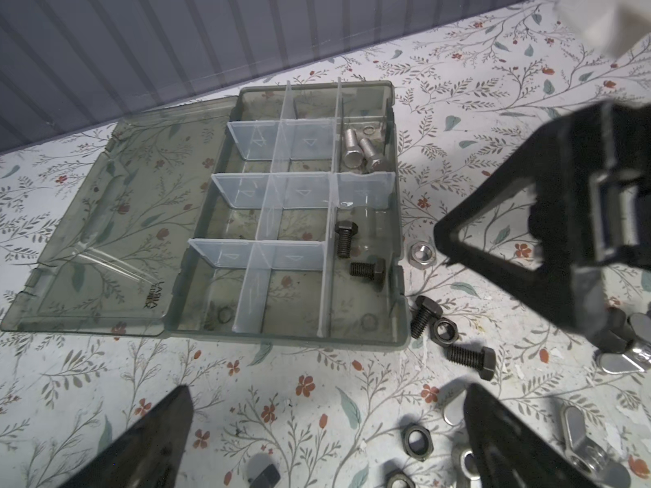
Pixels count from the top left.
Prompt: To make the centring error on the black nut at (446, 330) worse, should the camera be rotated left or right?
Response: Left

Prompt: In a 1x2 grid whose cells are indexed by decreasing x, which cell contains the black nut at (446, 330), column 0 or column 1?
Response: Column 0

